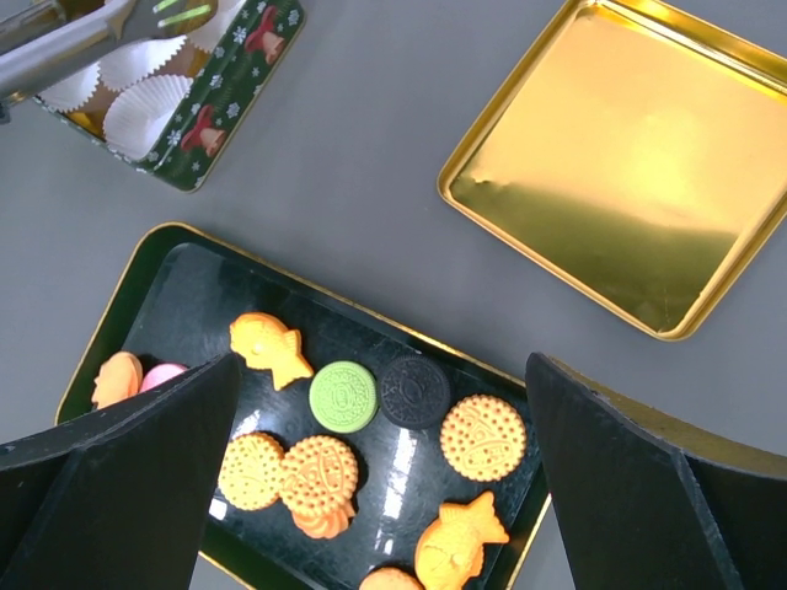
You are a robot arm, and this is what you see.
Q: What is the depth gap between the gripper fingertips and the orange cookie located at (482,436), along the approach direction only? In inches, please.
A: 1.5 in more.
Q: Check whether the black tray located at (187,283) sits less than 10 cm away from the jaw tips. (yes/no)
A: No
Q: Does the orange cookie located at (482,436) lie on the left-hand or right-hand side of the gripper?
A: Pretty sure it's right.
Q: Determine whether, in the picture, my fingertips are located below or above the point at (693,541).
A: In the picture, the fingertips are above the point at (693,541).
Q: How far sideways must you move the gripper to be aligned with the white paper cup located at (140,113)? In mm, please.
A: Approximately 178 mm to the left.
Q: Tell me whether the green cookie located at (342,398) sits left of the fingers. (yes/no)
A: Yes
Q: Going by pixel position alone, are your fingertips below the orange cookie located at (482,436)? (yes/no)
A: No.
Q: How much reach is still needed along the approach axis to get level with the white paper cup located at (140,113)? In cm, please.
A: 24.5 cm from the fingertips.
